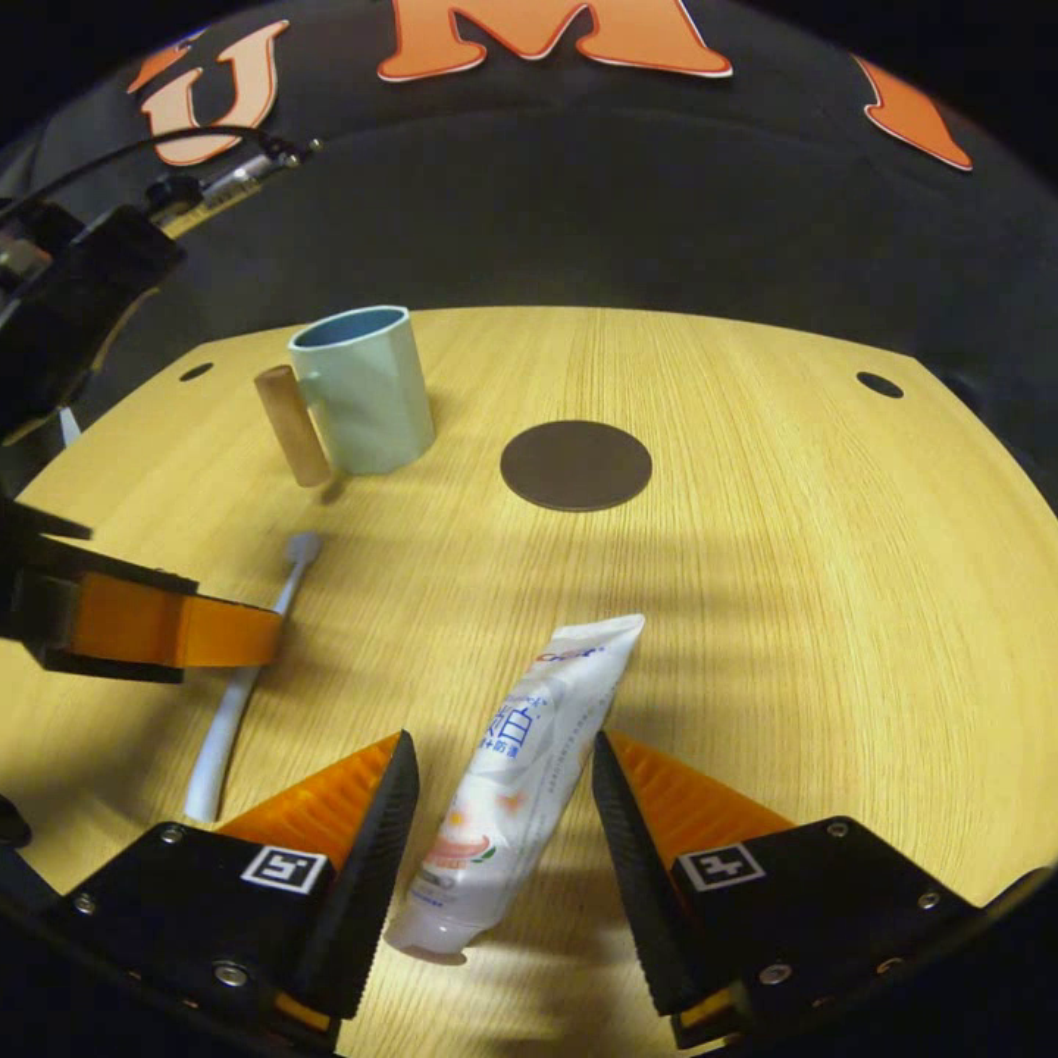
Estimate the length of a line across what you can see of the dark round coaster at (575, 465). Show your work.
Real size ≈ 9.4 cm
Edges: (501, 465), (651, 465)
Size in the image = 651 - 501 = 150 px
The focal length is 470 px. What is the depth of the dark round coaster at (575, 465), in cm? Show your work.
Distance from the camera = focal length · real size / size in the image = 470 · 9.4 / 150 = 29.5 cm
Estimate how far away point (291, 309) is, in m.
0.56
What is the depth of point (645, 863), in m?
0.07
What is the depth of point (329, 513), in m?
0.28
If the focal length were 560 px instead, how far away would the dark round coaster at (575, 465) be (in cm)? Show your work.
Distance from the camera = focal length · real size / size in the image = 560 · 9.4 / 150 = 35.1 cm
